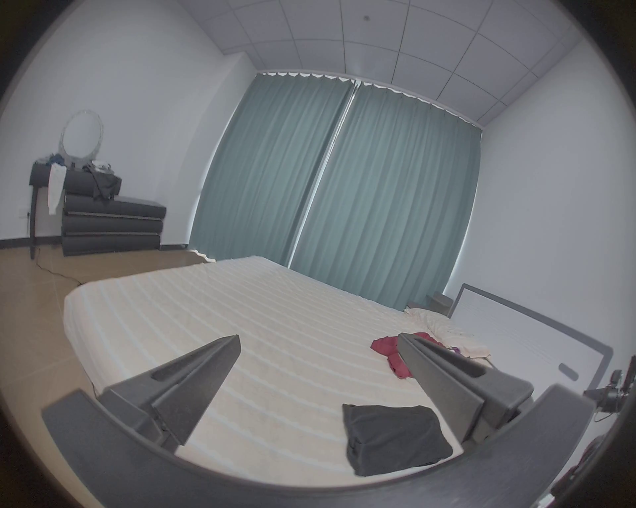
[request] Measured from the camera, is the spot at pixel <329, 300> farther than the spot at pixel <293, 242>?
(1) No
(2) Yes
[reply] (1)
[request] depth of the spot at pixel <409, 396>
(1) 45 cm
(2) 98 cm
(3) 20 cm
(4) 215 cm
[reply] (1)
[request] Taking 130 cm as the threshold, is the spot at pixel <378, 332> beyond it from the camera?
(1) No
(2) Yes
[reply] (1)
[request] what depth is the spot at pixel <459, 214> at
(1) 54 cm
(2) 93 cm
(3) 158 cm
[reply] (3)
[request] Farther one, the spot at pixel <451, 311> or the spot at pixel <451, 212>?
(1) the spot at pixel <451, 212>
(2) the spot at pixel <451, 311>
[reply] (1)
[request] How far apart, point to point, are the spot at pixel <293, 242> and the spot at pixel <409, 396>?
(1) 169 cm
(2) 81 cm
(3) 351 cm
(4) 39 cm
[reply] (1)
